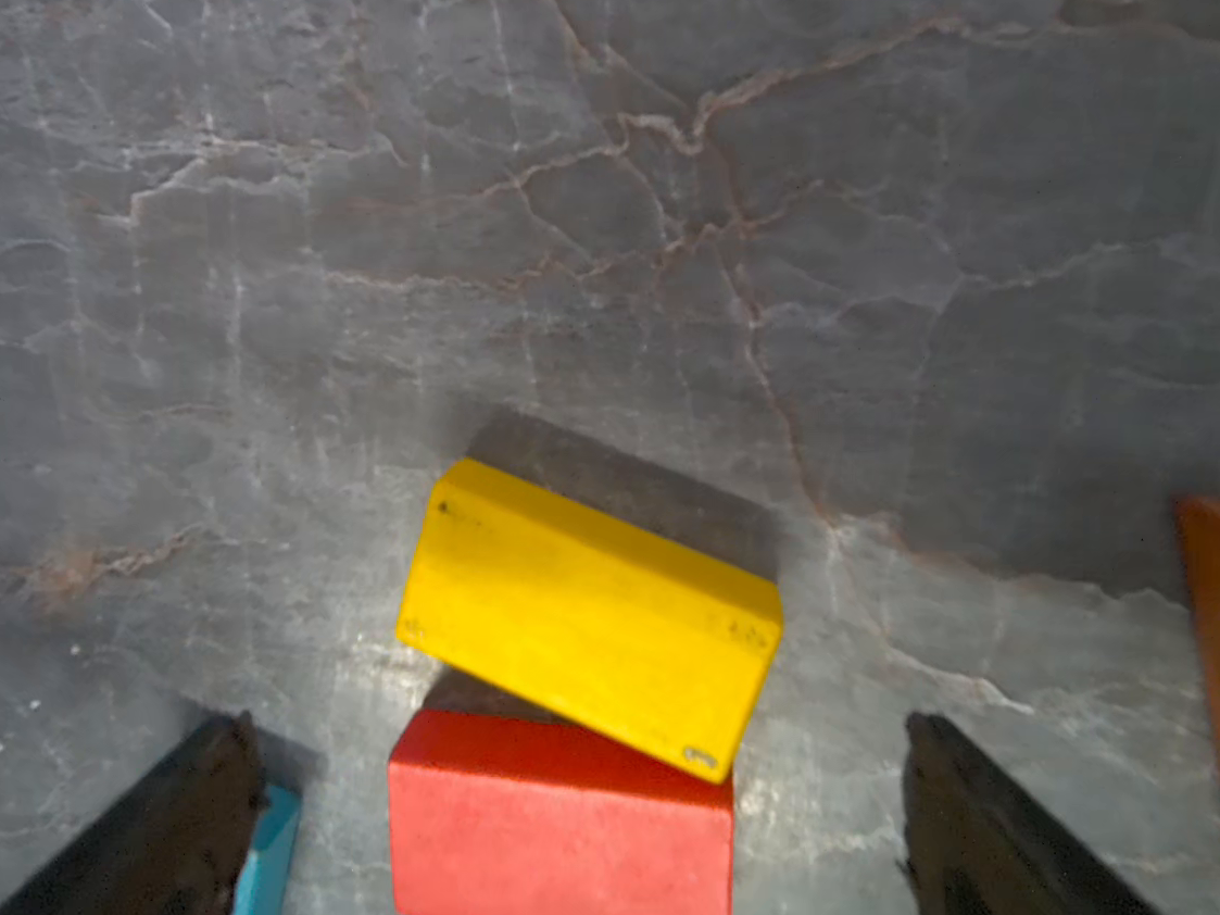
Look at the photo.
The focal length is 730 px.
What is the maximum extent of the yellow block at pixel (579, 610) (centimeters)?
5.9 centimeters
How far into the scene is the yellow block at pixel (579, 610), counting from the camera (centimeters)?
11.8 centimeters
